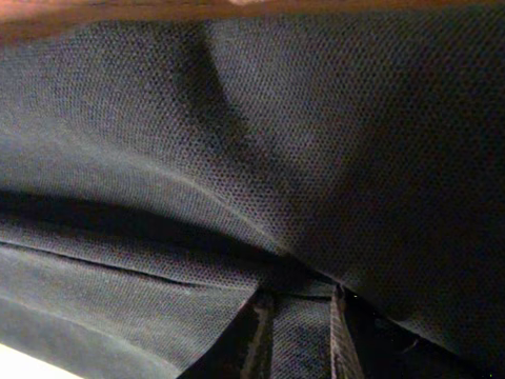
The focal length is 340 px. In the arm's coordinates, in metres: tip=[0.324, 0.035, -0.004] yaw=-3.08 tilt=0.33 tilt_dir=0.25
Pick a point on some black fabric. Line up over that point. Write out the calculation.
Black fabric: pixel (399, 147)
Going straight down, the gripper lands at: (303, 313)
Error right in the picture ≈ 0.019 m
Error up in the picture ≈ 0.050 m
Picture right, in the arm's axes = (cos(yaw), sin(yaw)) = (cos(-3.08), sin(-3.08)) = (-0.998, -0.062)
Picture up, in the arm's axes = (-sin(yaw), cos(yaw)) = (0.062, -0.998)
Move = error right * picture right + error up * picture up = 0.019 * (-0.998, -0.062) + 0.050 * (0.062, -0.998) = (-0.016, -0.051) m
Target = tip + move = (0.324, 0.035) + (-0.016, -0.051) = (0.308, -0.016) m
Length of the move = sqrt((-0.016)^2 + (-0.051)^2) = 0.053 m
Lined up before the move (within 0.02 m)? 0.053 >= 0.02, so no
